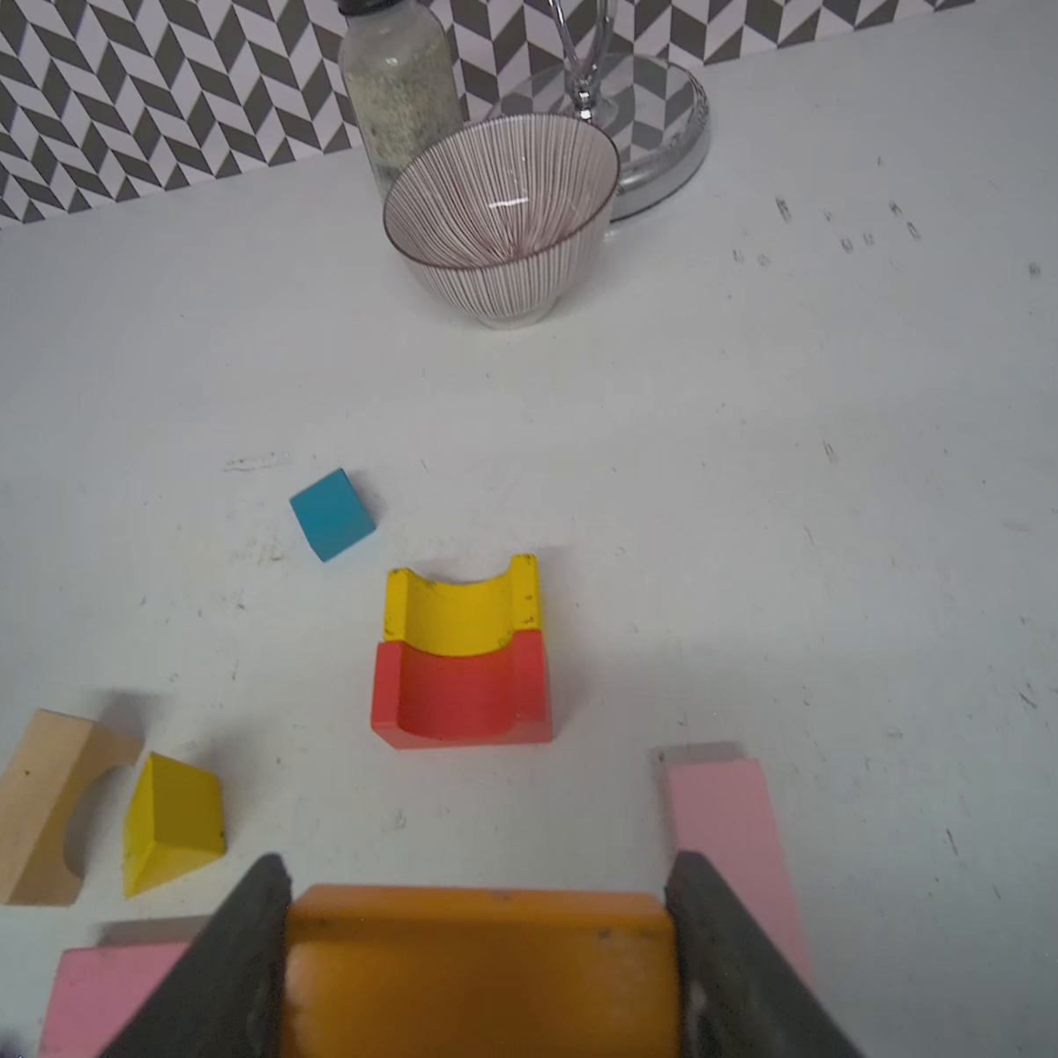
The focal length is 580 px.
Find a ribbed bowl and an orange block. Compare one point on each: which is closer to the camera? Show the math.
Ribbed bowl: at (499, 207), depth ≈ 32.1 cm
Orange block: at (417, 972), depth ≈ 7.9 cm
Compare the depths: 7.9 < 32.1
Answer: orange block
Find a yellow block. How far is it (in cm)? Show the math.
Location: (446, 619)
Edge pixels: (385, 618), (538, 601)
Size in pixels = √((538 − 385)² + (618 − 601)²) = 154 px
True size ≈ 5.6 cm
Distance from the camera = focal length × true size / size in pixels = 580 × 5.6 / 154 = 21.1 cm
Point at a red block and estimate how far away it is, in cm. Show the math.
Location: (440, 699)
Edge pixels: (373, 695), (547, 686)
Size in pixels = √((547 − 373)² + (695 − 686)²) = 174 px
True size ≈ 5.9 cm
Distance from the camera = focal length × true size / size in pixels = 580 × 5.9 / 174 = 19.7 cm
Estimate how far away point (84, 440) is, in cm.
35.8
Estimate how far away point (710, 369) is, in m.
0.274
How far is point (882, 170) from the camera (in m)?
0.313
